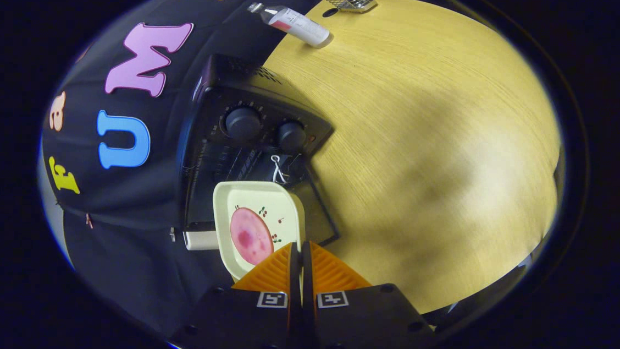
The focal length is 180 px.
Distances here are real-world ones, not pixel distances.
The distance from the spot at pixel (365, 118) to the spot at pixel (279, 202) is 0.170 m.
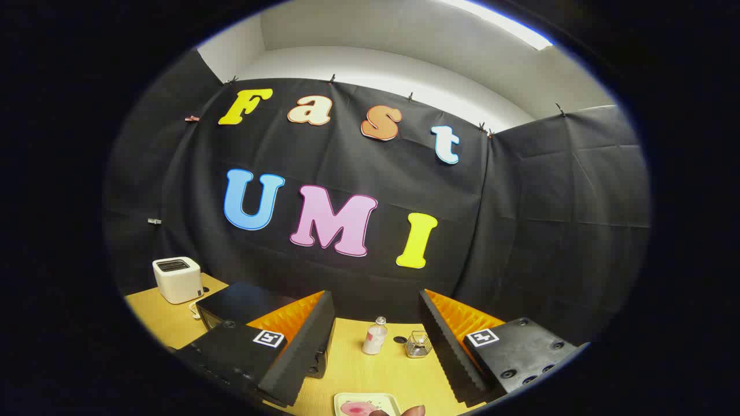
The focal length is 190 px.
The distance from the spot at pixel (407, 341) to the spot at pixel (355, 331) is 0.214 m.
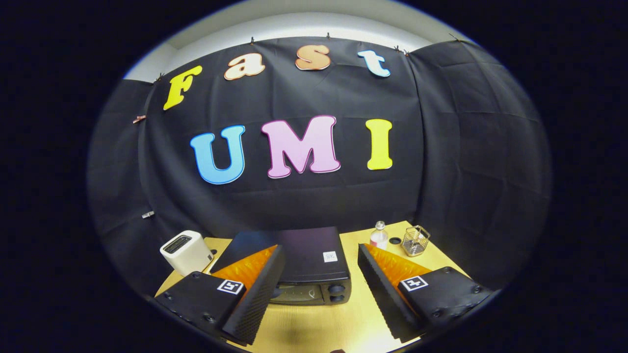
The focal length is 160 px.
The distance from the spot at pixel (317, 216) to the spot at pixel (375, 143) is 0.551 m.
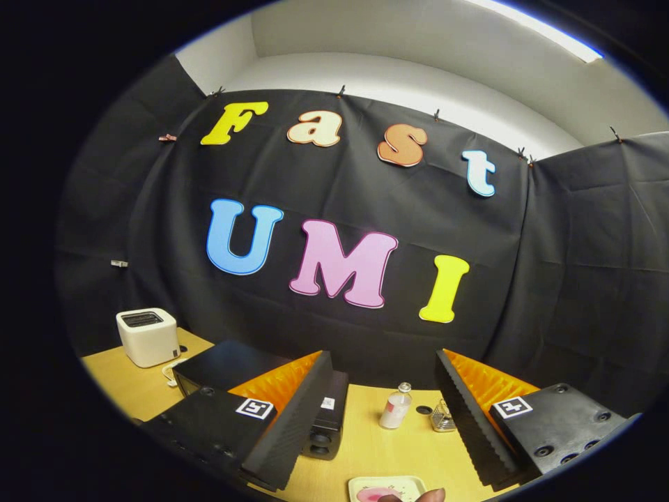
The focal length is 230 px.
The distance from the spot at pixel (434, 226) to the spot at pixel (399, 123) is 0.579 m.
